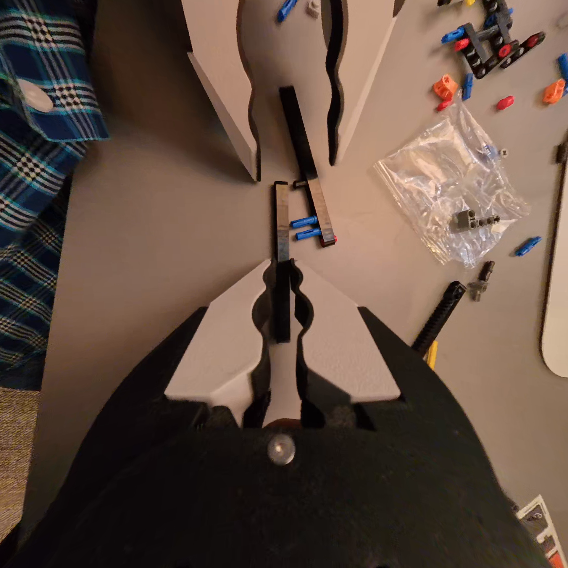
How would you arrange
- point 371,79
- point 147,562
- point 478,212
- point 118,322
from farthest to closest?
1. point 478,212
2. point 118,322
3. point 371,79
4. point 147,562

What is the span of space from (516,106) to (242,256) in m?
0.25

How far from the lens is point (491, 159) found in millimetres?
184

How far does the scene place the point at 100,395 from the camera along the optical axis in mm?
136

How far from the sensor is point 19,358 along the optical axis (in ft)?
0.55

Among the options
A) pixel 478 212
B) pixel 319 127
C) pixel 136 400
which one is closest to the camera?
pixel 136 400

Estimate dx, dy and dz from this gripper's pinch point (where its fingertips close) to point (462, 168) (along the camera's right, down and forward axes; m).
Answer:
(0.134, -0.073, 0.028)

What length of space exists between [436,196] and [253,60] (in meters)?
0.16

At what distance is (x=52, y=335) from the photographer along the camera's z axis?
131mm

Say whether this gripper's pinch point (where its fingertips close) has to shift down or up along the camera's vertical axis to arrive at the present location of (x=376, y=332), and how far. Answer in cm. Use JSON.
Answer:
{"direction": "down", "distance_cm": 3.2}

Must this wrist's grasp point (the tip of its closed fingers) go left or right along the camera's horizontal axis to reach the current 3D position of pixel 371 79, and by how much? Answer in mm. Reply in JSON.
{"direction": "right", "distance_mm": 40}

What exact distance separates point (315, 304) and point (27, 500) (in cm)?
19.0

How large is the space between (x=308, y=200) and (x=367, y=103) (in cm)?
8.2

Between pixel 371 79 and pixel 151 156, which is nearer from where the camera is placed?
pixel 371 79

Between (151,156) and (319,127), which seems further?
(319,127)

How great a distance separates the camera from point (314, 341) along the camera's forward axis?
0.08 m

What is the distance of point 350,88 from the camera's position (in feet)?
0.36

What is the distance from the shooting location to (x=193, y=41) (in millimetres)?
91

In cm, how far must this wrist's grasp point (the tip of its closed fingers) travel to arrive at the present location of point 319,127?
9.4

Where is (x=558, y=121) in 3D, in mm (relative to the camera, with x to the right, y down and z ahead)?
(234, -138, 203)

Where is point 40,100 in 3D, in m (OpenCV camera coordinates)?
(-0.091, -0.069, 0.089)

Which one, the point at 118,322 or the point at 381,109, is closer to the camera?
the point at 118,322

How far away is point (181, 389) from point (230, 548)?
36mm

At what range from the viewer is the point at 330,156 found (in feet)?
0.48

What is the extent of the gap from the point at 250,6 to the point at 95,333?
22.0cm

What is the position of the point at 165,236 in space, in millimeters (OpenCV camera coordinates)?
(-71, -29, 142)

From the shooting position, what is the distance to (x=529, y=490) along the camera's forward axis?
0.20 m
